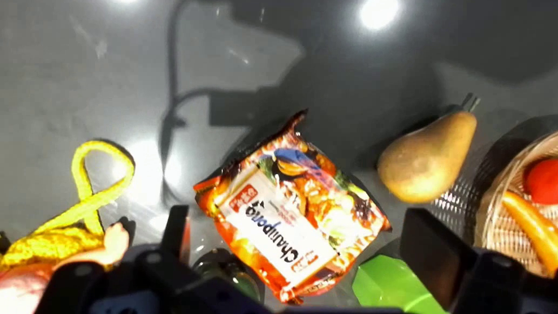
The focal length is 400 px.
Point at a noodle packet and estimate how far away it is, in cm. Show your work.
Location: (297, 219)
Edges: (247, 152), (341, 277)
Size in pixels = √((341 − 247)² + (277 − 152)²) = 156 px
Actual size ≈ 15.6 cm
Distance from the camera = focal length × actual size / size in pixels = 400 × 15.6 / 156 = 40.0 cm
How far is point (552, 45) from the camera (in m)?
0.398
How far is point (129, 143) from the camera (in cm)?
39.4
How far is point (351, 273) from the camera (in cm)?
43.3
